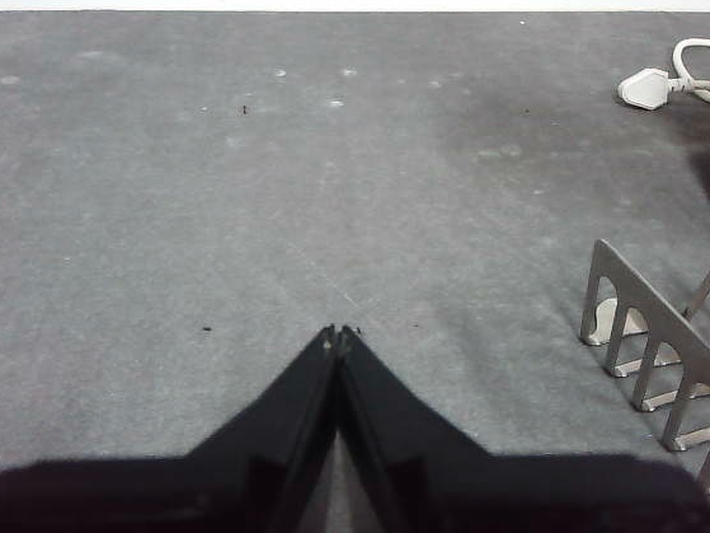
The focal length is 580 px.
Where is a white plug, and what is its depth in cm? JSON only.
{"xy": [647, 88], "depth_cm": 48.7}
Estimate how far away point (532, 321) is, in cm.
28.3
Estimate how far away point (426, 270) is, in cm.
31.2
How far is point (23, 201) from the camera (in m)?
0.357
